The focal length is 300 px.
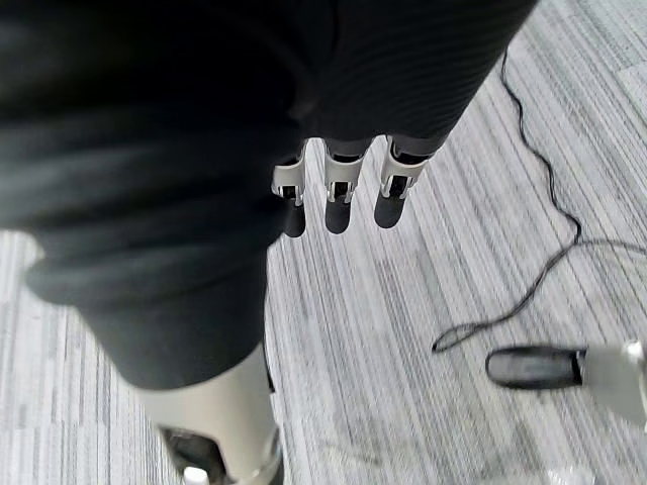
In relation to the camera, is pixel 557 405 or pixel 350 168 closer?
pixel 350 168

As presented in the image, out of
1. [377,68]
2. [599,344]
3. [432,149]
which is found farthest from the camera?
[599,344]

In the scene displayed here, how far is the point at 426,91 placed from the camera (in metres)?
0.069

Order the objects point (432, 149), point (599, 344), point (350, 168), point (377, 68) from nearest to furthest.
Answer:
1. point (377, 68)
2. point (432, 149)
3. point (350, 168)
4. point (599, 344)

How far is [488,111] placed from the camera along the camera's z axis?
1.853 ft

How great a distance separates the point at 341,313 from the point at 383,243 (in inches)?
6.05

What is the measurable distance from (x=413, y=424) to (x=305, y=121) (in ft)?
1.788

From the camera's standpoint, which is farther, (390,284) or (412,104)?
(390,284)

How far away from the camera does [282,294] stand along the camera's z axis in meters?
0.614

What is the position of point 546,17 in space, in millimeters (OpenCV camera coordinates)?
(440, -452, 564)

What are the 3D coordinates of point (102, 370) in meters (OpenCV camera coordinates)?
(-0.499, 0.271, 0.718)

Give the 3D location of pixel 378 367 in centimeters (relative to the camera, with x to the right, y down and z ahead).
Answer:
(11.0, 19.3, 52.5)

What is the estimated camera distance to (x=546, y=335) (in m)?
0.462

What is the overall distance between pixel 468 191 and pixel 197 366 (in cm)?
58.4

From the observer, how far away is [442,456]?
1.547 ft

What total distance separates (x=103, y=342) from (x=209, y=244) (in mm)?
29

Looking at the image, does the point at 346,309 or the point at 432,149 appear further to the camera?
the point at 346,309

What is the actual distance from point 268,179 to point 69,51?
33mm

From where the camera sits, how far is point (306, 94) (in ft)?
0.197

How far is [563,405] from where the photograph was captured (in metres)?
0.434

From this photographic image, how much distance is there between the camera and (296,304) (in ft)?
1.965

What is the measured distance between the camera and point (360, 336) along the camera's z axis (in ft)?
1.790
